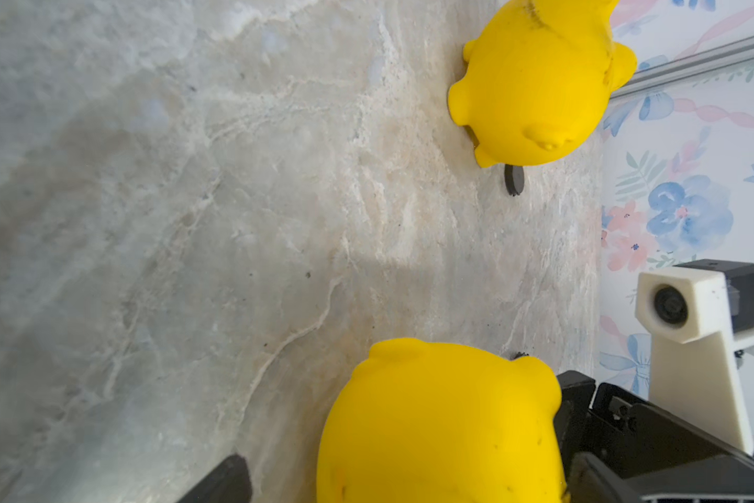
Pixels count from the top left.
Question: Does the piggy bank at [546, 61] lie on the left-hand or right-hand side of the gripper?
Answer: Right

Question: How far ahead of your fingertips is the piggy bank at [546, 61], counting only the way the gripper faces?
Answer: 182 millimetres

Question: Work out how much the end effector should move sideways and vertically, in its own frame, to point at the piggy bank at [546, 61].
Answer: Right by 82 millimetres and up by 97 millimetres

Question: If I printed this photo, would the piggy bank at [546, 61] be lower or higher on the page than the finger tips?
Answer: Higher

